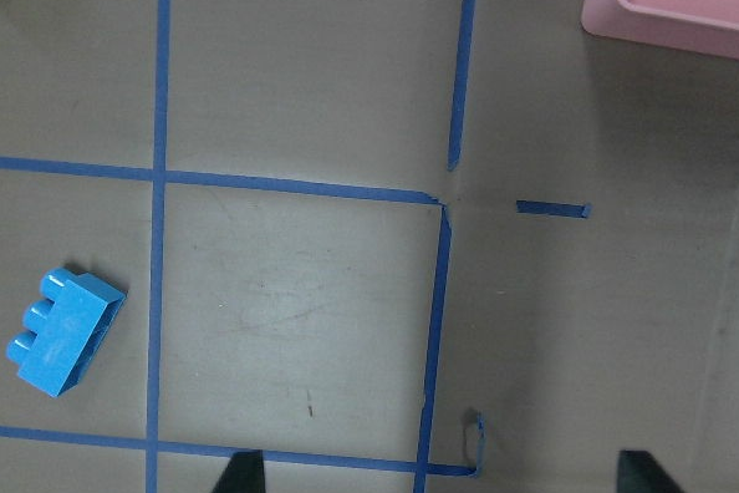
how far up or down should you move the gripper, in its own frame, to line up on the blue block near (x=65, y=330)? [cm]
down: 3.9
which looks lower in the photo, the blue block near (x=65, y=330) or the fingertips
The fingertips
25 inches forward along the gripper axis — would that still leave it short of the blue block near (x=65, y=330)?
No
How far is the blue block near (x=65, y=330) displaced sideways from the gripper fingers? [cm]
left: 28.6
